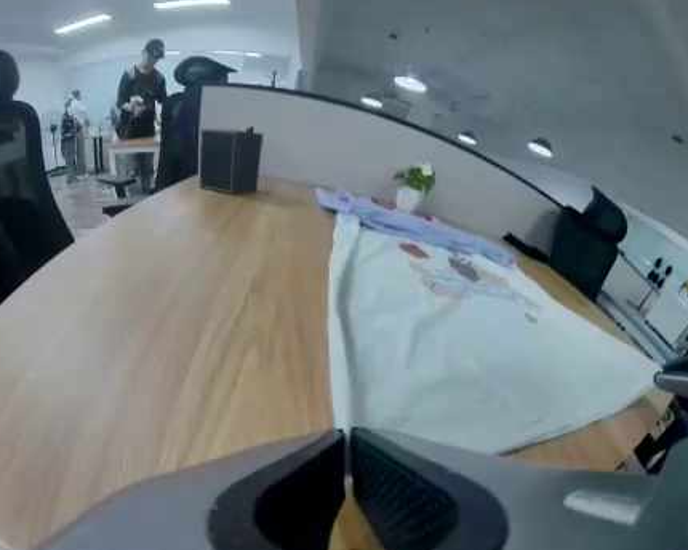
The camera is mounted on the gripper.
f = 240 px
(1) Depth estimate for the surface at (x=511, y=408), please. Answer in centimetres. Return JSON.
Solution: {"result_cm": 15}
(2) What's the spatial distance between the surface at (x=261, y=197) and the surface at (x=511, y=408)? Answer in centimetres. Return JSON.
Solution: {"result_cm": 51}
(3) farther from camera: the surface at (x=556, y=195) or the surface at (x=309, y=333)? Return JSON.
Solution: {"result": "surface at (x=556, y=195)"}
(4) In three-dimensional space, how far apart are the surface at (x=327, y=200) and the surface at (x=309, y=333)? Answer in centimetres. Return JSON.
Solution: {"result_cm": 38}
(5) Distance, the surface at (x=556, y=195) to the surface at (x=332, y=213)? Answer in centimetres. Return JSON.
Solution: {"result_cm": 697}
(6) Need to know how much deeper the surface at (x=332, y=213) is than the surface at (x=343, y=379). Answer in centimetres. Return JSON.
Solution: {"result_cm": 34}
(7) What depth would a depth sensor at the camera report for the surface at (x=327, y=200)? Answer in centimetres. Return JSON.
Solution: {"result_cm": 50}
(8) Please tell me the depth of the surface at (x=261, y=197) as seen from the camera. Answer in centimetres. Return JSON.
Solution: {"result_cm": 47}
